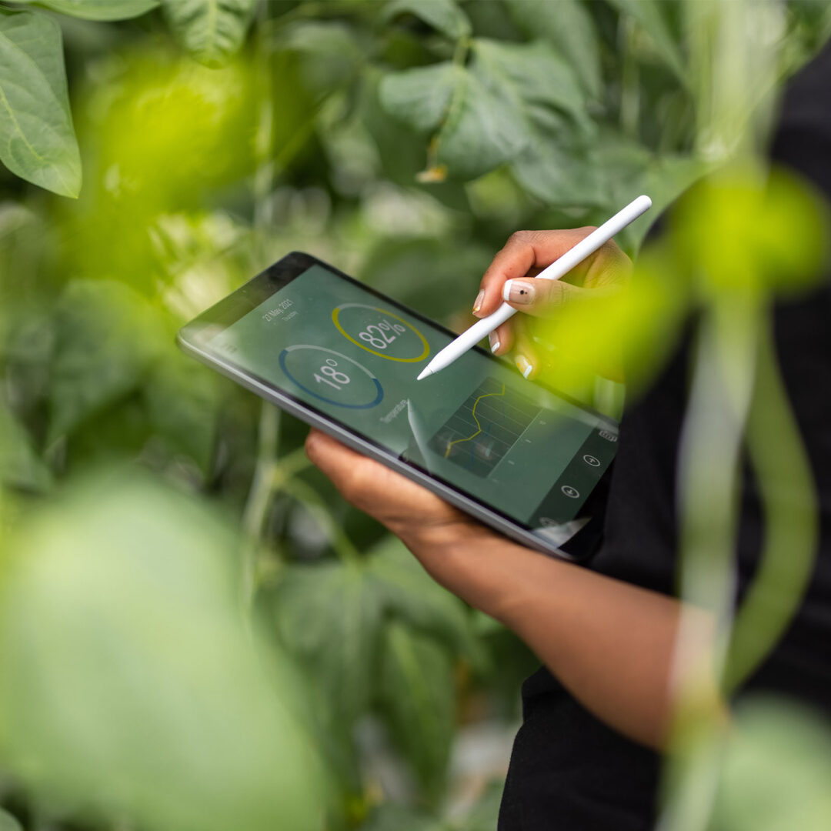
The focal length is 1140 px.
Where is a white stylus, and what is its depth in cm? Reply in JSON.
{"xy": [544, 274], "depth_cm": 57.4}
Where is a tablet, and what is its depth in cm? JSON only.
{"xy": [405, 415], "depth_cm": 65.3}
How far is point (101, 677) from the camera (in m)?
0.328
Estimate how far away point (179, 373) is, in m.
0.708
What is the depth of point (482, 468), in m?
0.647
